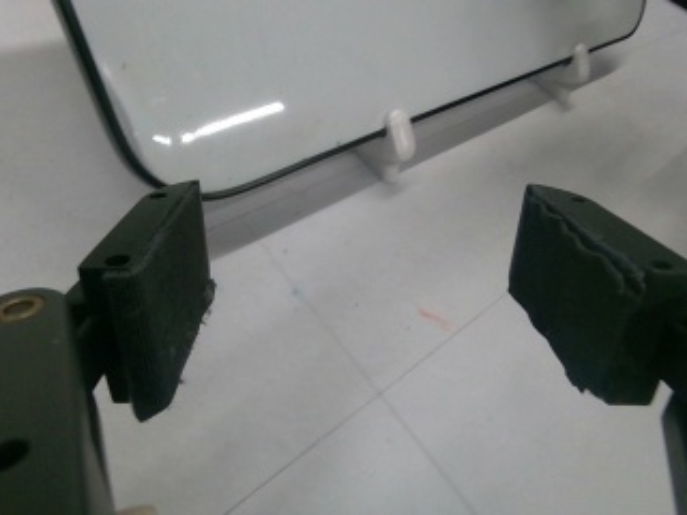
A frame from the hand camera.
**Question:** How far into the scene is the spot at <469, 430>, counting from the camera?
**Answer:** ~7 inches

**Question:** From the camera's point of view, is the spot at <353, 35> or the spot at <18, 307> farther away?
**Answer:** the spot at <353, 35>

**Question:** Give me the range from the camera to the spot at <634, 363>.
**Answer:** ~3 inches

